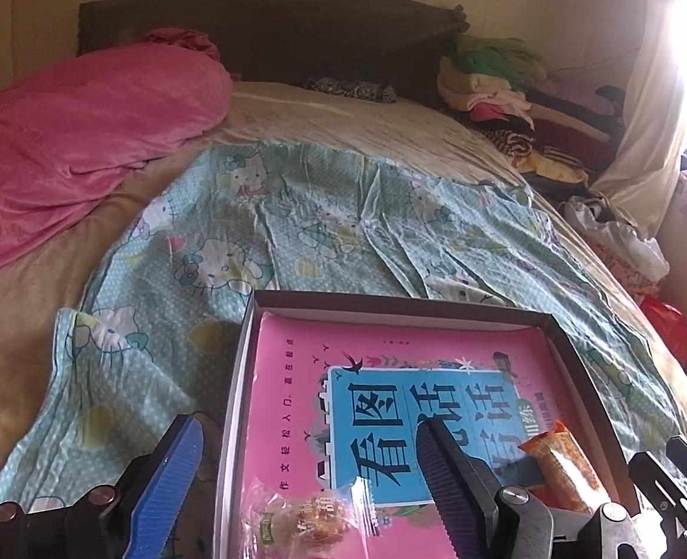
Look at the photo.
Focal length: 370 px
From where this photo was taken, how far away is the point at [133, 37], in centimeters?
Around 140.1cm.
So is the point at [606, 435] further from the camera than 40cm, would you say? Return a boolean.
False
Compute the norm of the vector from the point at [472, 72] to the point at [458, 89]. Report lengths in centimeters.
About 12.6cm.
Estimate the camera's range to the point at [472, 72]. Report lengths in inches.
I'd estimate 56.1in.
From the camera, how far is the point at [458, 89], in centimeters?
The camera is 152.8cm from the point at [458, 89].
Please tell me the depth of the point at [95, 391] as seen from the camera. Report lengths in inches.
That's 8.3in.
